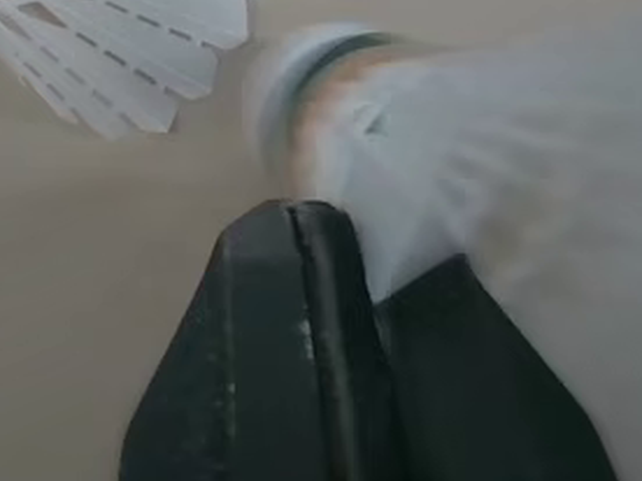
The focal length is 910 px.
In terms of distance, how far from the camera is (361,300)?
0.071m

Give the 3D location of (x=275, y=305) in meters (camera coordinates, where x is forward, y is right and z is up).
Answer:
(0.070, -0.004, -0.005)

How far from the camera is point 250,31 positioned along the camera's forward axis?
6.43 inches

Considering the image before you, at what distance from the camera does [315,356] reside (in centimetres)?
6.6

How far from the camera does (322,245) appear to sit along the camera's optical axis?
0.075 metres

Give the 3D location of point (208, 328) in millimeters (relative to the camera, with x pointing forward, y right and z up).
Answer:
(69, -9, -7)

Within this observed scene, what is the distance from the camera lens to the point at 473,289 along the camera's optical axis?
7.3 centimetres

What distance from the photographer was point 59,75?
0.148 metres

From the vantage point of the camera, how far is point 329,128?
10.9cm

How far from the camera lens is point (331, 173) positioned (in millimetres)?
101

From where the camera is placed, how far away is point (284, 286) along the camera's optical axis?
2.80 inches
